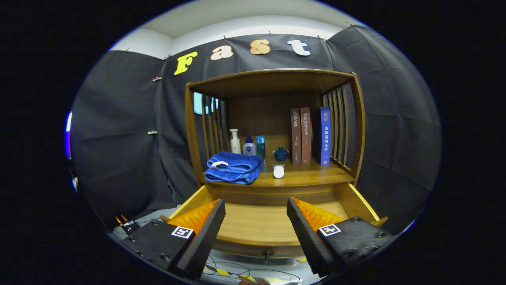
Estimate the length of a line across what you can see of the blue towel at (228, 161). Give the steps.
Real span ≈ 17.0 cm
Opposite edges: (209, 159), (257, 166)
Span in the image = √((257 - 209)² + (166 - 159)²) = 49 px
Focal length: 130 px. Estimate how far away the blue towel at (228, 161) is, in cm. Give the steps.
Depth = focal length × real span / span in the image = 130 × 17.0 / 49 = 45.1 cm
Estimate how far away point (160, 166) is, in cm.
108.0
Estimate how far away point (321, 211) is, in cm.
9.7
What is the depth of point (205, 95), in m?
0.459
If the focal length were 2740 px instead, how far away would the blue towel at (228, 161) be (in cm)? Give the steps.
Depth = focal length × real span / span in the image = 2740 × 17.0 / 49 = 950.6 cm
